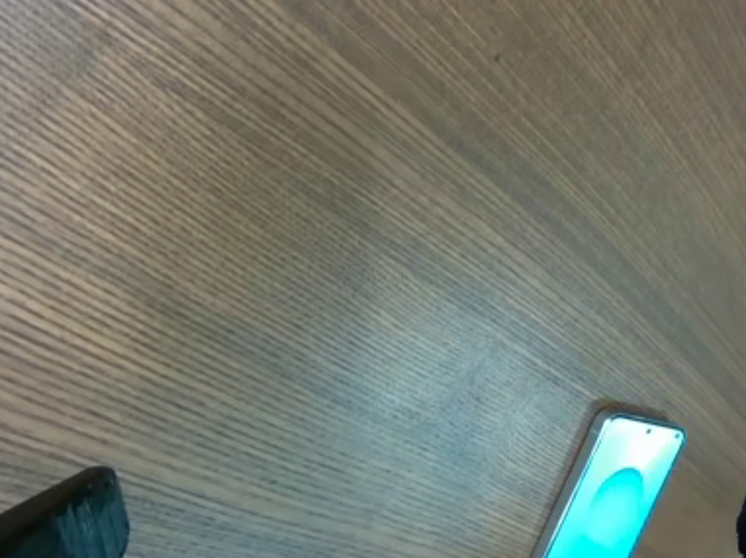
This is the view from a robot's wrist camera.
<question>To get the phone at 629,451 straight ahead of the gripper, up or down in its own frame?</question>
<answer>It's down.</answer>
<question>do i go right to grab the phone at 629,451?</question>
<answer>yes</answer>
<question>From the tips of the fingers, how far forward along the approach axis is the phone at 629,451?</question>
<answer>I'd say 170 mm.</answer>
